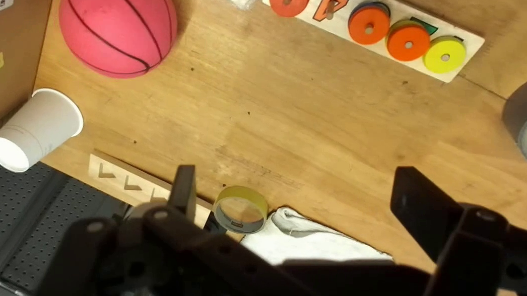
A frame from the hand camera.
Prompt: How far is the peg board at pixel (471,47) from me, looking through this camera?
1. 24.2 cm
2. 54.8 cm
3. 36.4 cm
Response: 3

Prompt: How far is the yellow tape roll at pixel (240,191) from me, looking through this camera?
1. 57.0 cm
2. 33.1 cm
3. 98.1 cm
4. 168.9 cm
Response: 1

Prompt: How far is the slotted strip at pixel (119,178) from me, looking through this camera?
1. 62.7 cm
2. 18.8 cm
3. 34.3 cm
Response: 1

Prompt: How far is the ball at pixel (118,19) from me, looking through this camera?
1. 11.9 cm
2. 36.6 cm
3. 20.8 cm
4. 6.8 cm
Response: 2

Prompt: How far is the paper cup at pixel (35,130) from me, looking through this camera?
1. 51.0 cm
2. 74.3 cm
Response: 1

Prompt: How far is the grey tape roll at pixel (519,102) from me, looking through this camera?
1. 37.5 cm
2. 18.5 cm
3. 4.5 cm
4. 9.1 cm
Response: 1

